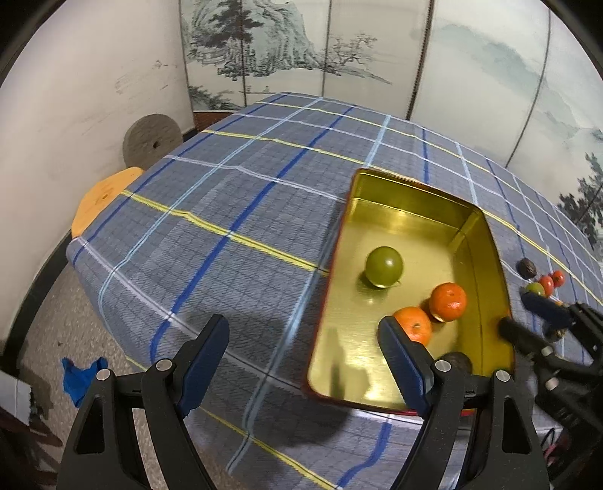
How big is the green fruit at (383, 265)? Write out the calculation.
True size ≈ 3.8 cm
Edges: (379, 288), (388, 246)
Apparent size = √((388 - 379)² + (288 - 246)²) = 43 px
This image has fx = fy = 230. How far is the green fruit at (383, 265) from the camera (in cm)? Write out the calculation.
Depth = focal length · true size / apparent size = 230 · 3.8 / 43 = 20.3 cm
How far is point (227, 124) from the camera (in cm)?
42.7
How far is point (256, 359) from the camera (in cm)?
16.8
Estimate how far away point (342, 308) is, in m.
0.20
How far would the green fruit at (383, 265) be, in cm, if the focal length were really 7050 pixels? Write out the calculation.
Depth = focal length · true size / apparent size = 7050 · 3.8 / 43 = 623.0 cm
